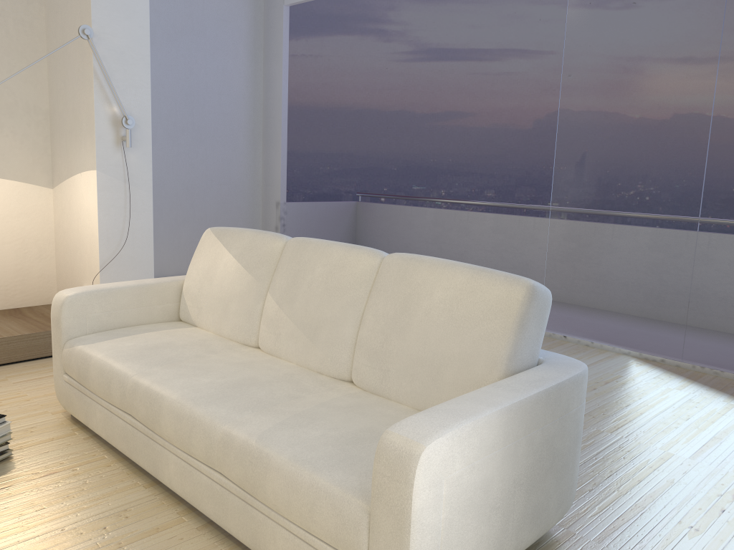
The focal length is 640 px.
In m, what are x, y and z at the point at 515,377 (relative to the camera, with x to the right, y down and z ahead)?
(0.43, 0.30, 1.84)

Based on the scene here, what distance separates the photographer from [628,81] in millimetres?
4081

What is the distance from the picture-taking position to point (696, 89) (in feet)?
12.5

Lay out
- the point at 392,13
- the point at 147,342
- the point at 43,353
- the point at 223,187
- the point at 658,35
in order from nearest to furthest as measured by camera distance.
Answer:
the point at 147,342 → the point at 43,353 → the point at 658,35 → the point at 223,187 → the point at 392,13

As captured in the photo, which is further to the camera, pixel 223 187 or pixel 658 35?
pixel 223 187

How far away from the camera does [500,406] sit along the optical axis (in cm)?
162

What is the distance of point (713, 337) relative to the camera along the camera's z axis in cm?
386

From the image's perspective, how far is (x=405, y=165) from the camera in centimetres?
984

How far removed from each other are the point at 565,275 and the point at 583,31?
1658mm

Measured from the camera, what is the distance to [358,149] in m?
9.87

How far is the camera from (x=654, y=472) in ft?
8.33

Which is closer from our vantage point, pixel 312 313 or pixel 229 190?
pixel 312 313

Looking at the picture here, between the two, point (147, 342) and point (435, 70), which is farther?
point (435, 70)

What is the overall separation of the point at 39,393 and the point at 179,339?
0.92 metres

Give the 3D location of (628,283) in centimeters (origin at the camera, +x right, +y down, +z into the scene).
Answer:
(173, 6, 420)

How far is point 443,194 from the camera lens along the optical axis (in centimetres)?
987

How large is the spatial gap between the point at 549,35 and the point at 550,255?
6.03 m

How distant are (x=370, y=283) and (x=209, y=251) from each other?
1.05 meters

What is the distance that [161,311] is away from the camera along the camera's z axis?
312 centimetres

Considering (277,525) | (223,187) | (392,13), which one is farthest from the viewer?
(392,13)

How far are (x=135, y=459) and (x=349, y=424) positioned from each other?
0.96 meters

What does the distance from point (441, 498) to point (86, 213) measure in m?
3.20

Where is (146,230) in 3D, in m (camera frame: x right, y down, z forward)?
(-1.39, -0.28, 4.01)
